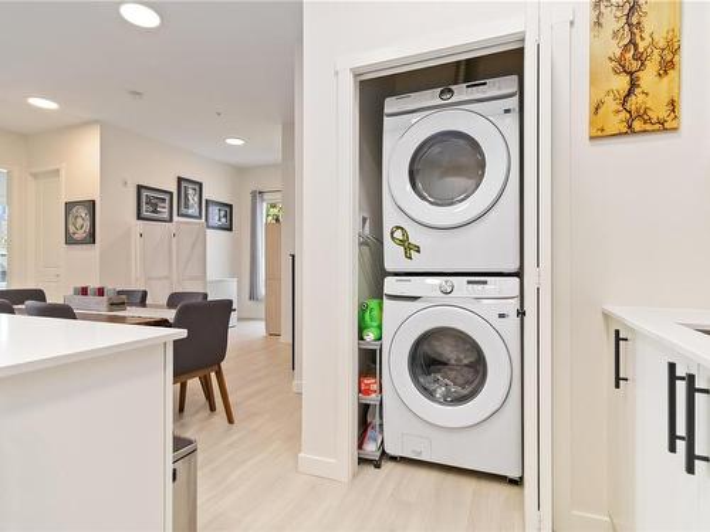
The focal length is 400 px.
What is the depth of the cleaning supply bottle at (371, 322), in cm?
203.5
